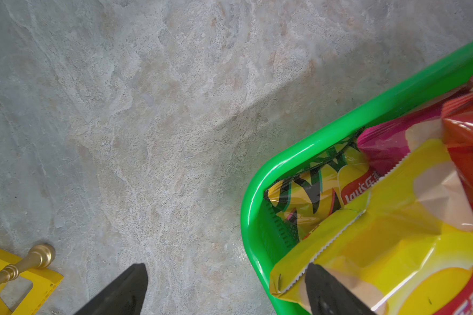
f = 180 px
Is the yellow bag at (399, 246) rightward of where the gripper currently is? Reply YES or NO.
YES.
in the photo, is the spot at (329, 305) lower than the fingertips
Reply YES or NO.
YES.
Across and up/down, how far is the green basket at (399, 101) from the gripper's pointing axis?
You'd move 15 centimetres to the right and 7 centimetres up.
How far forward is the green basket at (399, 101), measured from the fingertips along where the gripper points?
Estimated 10 centimetres.
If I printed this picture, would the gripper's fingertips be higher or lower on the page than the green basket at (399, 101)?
In the picture, the gripper's fingertips appear lower than the green basket at (399, 101).
